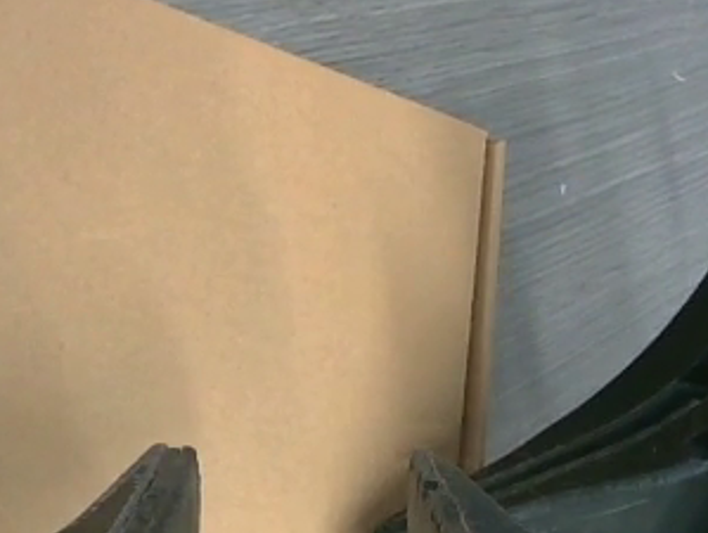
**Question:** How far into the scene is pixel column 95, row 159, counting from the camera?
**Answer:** 21.4cm

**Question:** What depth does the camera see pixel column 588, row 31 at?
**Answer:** 35.6cm

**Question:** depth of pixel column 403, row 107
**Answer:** 27.0cm

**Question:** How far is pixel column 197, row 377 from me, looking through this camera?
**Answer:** 22.3cm

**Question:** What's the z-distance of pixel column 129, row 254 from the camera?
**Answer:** 21.7cm

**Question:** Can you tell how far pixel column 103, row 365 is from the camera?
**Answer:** 20.9cm

